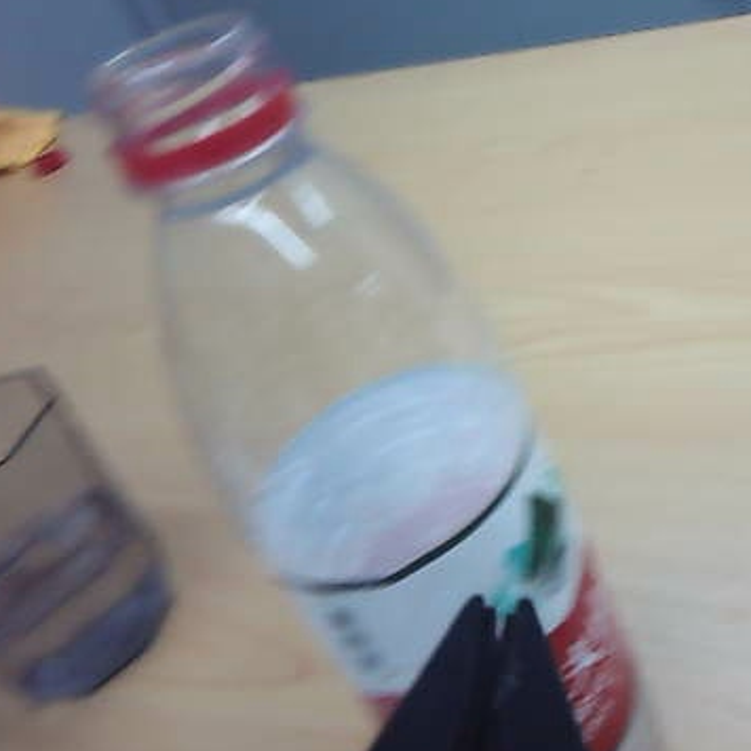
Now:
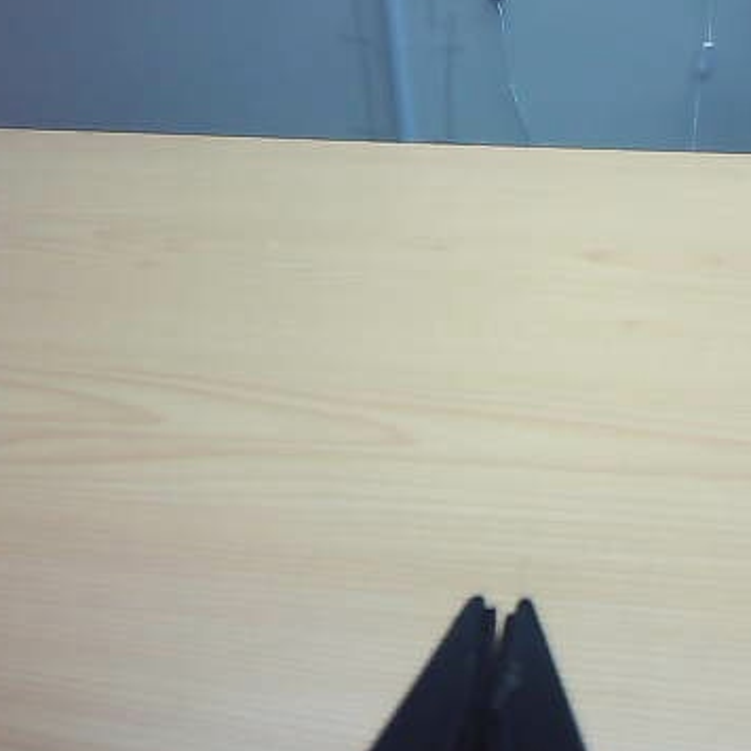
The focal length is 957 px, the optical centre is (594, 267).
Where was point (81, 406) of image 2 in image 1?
[576, 303]
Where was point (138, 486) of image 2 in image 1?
[644, 370]
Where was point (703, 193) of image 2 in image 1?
out of view
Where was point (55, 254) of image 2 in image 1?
[513, 170]
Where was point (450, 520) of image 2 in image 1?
out of view
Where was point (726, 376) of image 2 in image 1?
out of view
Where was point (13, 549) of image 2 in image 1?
[561, 429]
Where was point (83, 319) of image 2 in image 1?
[553, 226]
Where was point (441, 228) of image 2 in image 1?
out of view
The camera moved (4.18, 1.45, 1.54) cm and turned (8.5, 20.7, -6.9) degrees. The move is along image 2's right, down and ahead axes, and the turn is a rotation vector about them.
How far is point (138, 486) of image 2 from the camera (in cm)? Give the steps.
Same point in image 1: (644, 370)
Lens distortion: small
Corrected for the turn = (644, 370) rotated by (-8.5, -20.7, 6.9) degrees = (261, 511)
Disparity in x = 261 - 138 = 123 px
Pixels from centre = 261 - 594 = -333 px
Depth = (focal length · move right - pixels from centre · move ahead) / disparity = (957 · 4.18 - (-333) · 1.54) / 123 = (4000.26 - (-512.82)) / 123 = 4513.08 / 123 = 36.7 cm
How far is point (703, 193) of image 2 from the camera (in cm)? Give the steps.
Same point in image 1: out of view, so can't triangulate
Depth by eye ≈ 65.0 cm
